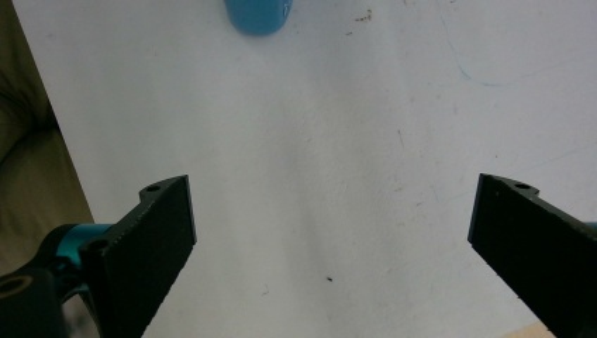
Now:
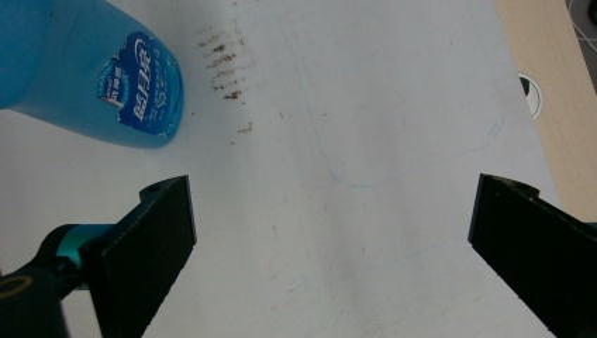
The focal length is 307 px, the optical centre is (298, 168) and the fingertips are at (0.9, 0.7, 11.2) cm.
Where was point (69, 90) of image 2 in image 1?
out of view
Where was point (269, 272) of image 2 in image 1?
[395, 183]
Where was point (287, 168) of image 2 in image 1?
[413, 63]
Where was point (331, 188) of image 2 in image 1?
[461, 86]
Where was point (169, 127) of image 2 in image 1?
[285, 6]
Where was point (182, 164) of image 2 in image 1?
[291, 59]
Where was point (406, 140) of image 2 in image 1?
[542, 31]
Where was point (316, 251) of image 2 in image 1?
[445, 158]
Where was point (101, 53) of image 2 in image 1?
out of view
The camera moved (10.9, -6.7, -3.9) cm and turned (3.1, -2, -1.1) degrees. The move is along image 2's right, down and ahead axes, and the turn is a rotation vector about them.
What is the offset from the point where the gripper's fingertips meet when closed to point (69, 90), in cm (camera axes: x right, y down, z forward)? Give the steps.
Same point in image 1: out of view, so can't triangulate
Depth ~ 14.1 cm
Right of the camera = (x - centre x) * depth / focal length = (69 - 298) * 14.1 / 307 = -10.5 cm
Down from the camera = (y - centre y) * depth / focal length = (90 - 168) * 14.1 / 307 = -3.6 cm
From the fingertips = (right, down, depth) - fingertips = (-10.5, -3.6, 14.1) - (0.9, 0.7, 11.2) = (-11.4, -4.3, 2.9) cm
If I closed now, would that point be between the fingertips? no
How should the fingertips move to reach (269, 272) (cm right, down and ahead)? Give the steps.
Same point in image 1: (395, 183)
Lens distortion: small
Corrected for the turn = (395, 183) rotated by (-3.1, 2, 1.1) degrees = (407, 202)
Parallax in x = 407 - 269 = 138 px
Pixels from centre = 407 - 298 = 109 px
Depth = (focal length * move right - pixels from centre * move ahead) / parallax = (307 * 10.9 - 109 * (-3.9)) / 138 = (3346.3 - (-425.1)) / 138 = 3771.4 / 138 = 27.3 cm
Right of the camera = (x - centre x) * depth / focal length = (269 - 298) * 27.3 / 307 = -2.6 cm
Down from the camera = (y - centre y) * depth / focal length = (272 - 168) * 27.3 / 307 = 9.2 cm
From the fingertips = (right, down, depth) - fingertips = (-2.6, 9.2, 27.3) - (0.9, 0.7, 11.2) = (-3.5, 8.5, 16.1) cm
If I closed now, would that point be between the fingertips? no
